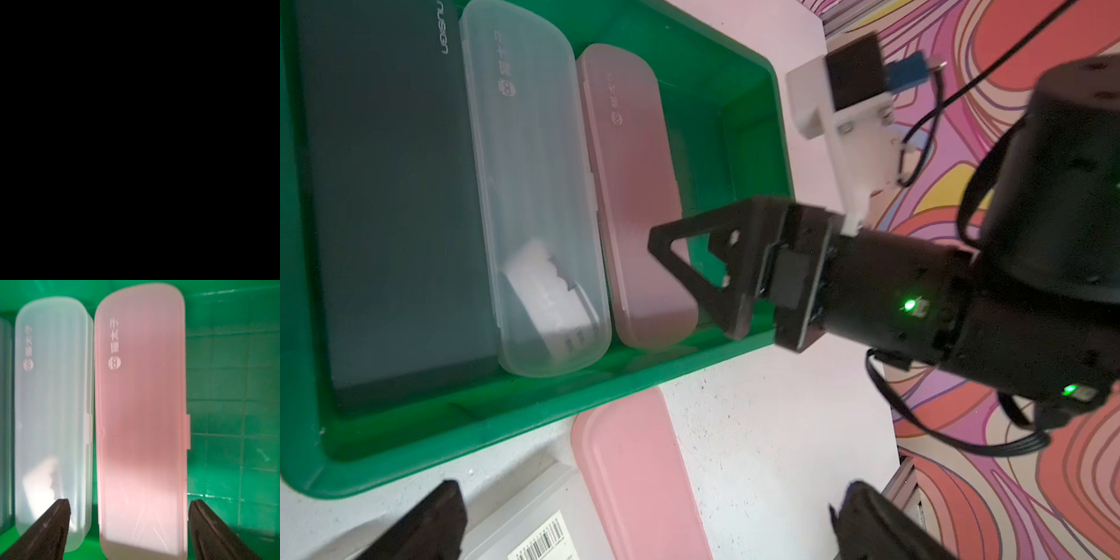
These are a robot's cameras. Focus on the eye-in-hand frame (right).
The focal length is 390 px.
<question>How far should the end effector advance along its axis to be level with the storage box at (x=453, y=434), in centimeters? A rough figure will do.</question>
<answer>5 cm</answer>
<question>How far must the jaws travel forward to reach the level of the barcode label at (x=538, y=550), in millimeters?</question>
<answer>63 mm</answer>
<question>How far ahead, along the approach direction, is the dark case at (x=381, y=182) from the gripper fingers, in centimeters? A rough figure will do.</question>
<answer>12 cm</answer>
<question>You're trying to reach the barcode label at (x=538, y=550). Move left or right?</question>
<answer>Left</answer>
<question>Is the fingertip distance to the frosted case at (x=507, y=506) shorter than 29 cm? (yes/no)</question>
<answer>Yes</answer>
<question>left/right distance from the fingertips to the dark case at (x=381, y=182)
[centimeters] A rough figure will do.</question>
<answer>Left by 12 cm</answer>
